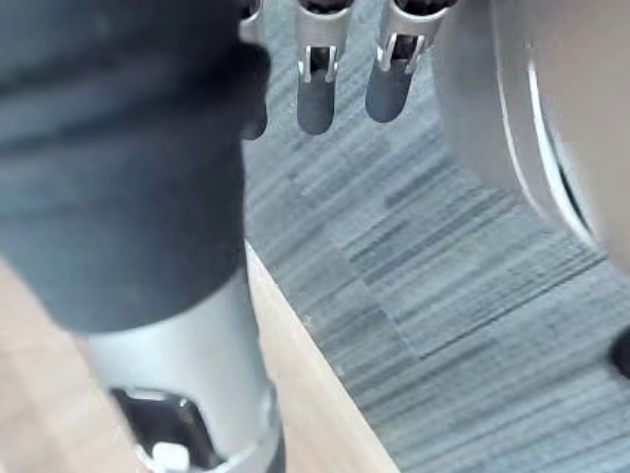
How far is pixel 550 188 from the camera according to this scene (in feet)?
0.314

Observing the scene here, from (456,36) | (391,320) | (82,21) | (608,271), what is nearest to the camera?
(82,21)

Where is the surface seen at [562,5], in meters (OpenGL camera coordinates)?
(0.032, 0.030, -0.062)

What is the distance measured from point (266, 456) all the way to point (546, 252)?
22.84 inches

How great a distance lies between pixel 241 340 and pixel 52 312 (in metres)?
0.026

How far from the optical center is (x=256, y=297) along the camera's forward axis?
66.1cm

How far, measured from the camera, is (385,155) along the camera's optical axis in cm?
62.9

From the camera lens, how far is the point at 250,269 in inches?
27.00

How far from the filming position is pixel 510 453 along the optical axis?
2.037 feet

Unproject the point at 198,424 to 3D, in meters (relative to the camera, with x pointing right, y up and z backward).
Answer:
(-0.017, -0.027, -0.063)

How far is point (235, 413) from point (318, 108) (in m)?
0.138

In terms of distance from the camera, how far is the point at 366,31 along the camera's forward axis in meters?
0.617

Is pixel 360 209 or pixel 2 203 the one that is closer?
pixel 2 203

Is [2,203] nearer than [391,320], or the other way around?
[2,203]

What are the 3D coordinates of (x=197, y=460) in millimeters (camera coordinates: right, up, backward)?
(-18, -33, -66)

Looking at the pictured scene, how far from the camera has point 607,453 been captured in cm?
58.5

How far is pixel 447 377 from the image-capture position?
25.07 inches

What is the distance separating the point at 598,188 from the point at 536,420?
24.88 inches

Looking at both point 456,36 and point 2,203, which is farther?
point 456,36

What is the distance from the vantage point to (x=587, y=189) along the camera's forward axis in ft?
0.241

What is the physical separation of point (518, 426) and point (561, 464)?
64 mm

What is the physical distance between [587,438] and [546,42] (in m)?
0.659

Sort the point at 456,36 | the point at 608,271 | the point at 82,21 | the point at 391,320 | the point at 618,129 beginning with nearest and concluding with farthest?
the point at 82,21 < the point at 618,129 < the point at 456,36 < the point at 608,271 < the point at 391,320
